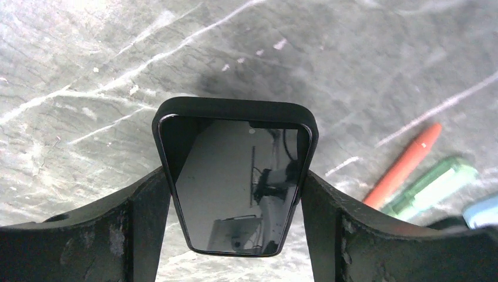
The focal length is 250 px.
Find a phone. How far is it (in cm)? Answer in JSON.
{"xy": [235, 144], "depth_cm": 11.5}
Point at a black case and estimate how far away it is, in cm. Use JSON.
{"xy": [211, 108], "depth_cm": 10.6}
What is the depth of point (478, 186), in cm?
21.0
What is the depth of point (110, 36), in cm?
12.1
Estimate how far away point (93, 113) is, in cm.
14.6
